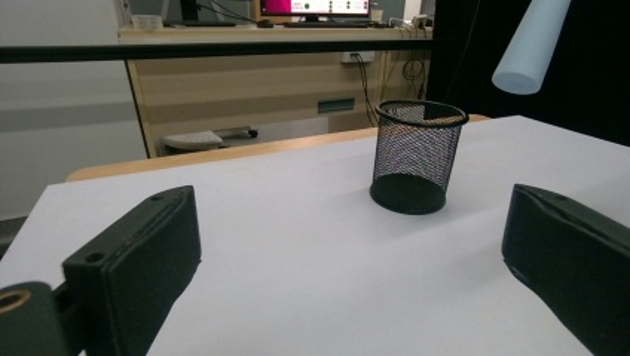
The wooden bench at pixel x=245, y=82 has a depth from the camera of 142 centimeters.
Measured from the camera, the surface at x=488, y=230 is 30 centimeters away.
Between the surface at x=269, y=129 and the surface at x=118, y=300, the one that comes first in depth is the surface at x=118, y=300.
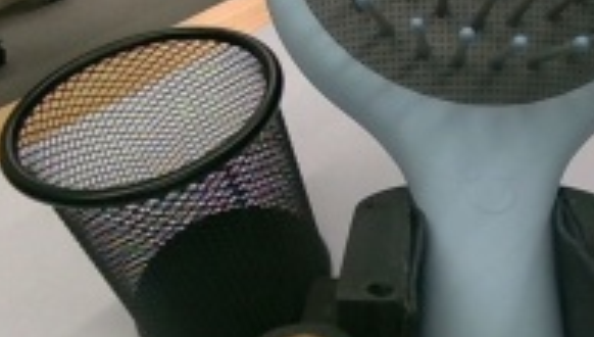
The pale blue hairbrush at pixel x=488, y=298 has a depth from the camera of 8 centimeters.
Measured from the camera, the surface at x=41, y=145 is 23 centimeters away.
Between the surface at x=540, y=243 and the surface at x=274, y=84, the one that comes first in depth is the surface at x=540, y=243.
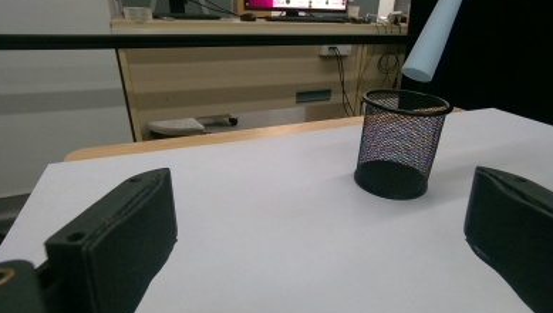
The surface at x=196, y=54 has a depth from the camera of 135 centimeters.
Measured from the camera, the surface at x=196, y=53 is 135 centimeters away.
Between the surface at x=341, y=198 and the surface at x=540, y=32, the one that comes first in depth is the surface at x=341, y=198.
